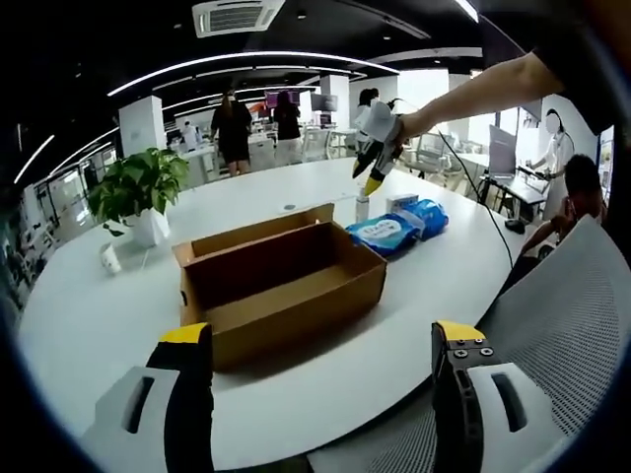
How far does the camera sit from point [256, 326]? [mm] roughly 217 mm
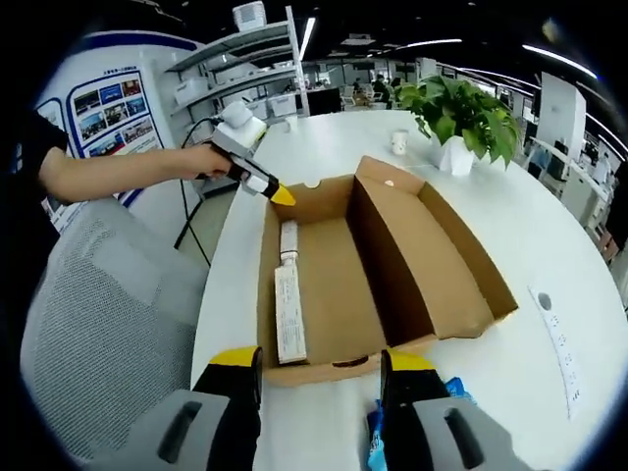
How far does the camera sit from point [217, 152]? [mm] roughly 261 mm
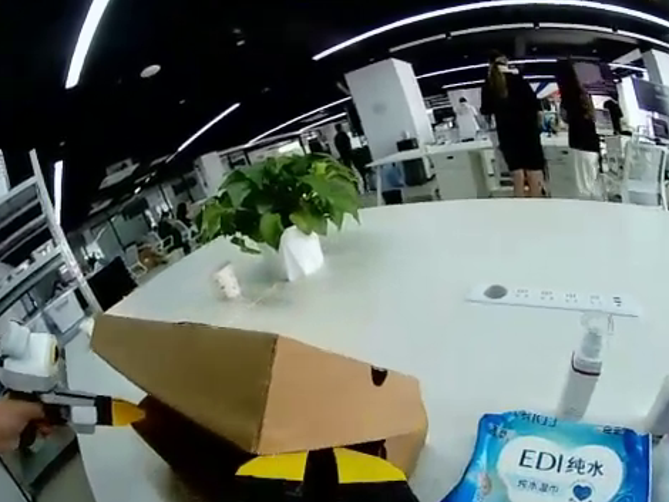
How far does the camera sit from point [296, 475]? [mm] roughly 71 mm
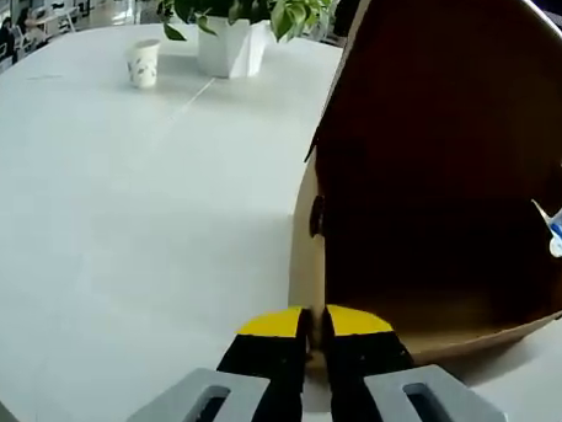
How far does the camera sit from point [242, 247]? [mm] roughly 231 mm
